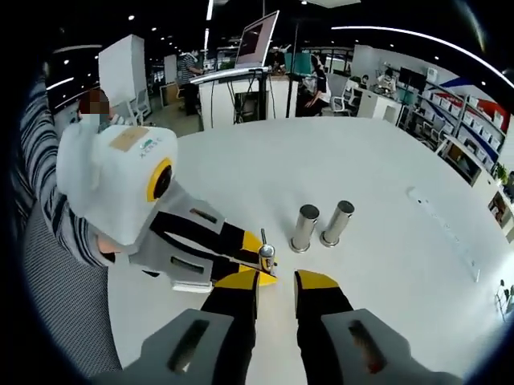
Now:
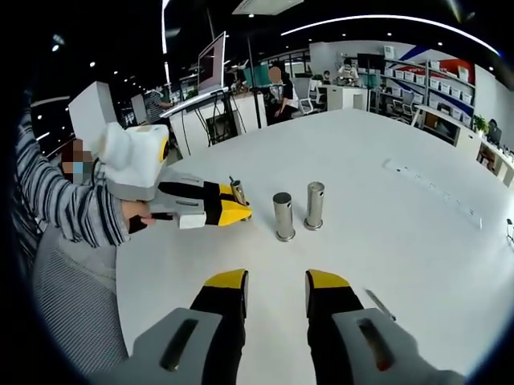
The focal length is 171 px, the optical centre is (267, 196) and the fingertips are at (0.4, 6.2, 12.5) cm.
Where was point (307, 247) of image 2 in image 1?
[320, 262]
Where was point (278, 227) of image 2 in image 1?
[294, 236]
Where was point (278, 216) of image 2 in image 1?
[300, 230]
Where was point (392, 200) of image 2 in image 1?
[406, 233]
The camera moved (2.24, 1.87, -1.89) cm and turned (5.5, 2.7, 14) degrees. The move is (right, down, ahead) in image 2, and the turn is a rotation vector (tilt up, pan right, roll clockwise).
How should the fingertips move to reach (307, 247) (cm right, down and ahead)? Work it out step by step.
Same point in image 1: (320, 262)
Lens distortion: too large to triangulate
Depth by eye ~ 20.1 cm
Right of the camera ~ 5.0 cm
Down from the camera ~ 6.4 cm
From the fingertips = (right, down, depth) - fingertips = (5.0, 6.4, 20.1) - (0.4, 6.2, 12.5) = (4.6, 0.2, 7.6) cm
Would the fingertips close on that exact spot? no
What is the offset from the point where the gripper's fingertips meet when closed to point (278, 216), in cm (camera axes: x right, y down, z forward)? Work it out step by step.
Same point in image 1: (300, 230)
Lens distortion: small
Without the rotation = (300, 230) rotated by (-5.5, -2.7, -14) degrees = (302, 239)
Parallax in x = 302 - 278 = 24 px
Pixels from centre = 302 - 267 = 35 px
Depth = (focal length * move right - pixels from centre * move ahead) / parallax = (171 * 2.24 - 35 * (-1.89)) / 24 = (383.04 - (-66.15)) / 24 = 449.19 / 24 = 18.7 cm
Right of the camera = (x - centre x) * depth / focal length = (278 - 267) * 18.7 / 171 = 1.2 cm
Down from the camera = (y - centre y) * depth / focal length = (216 - 196) * 18.7 / 171 = 2.2 cm
From the fingertips = (right, down, depth) - fingertips = (1.2, 2.2, 18.7) - (0.4, 6.2, 12.5) = (0.8, -4.0, 6.2) cm
Would the fingertips close on that exact spot? no
